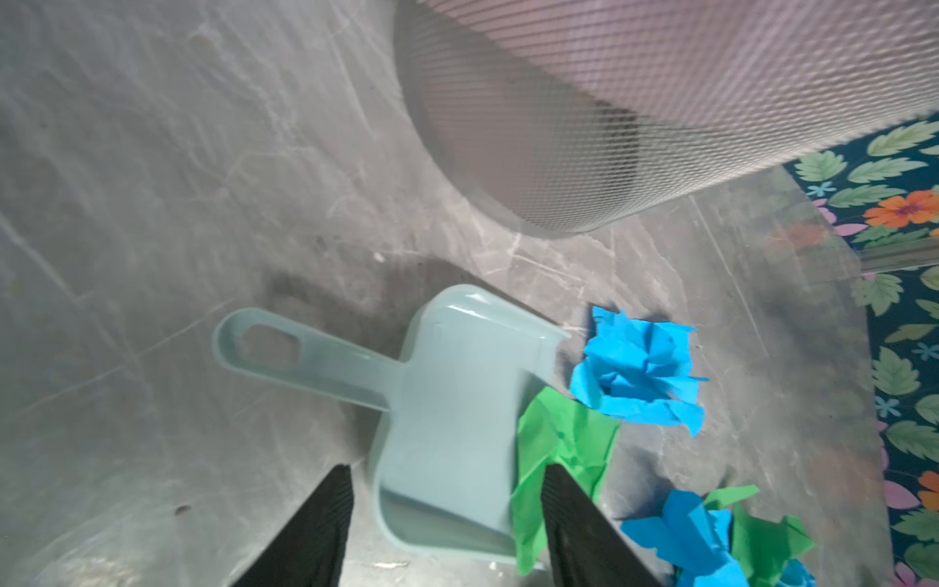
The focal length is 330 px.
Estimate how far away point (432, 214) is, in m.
0.200
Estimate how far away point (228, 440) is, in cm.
13.9
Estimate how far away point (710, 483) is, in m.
0.292
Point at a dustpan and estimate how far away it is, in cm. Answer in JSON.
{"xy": [464, 380], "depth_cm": 19.4}
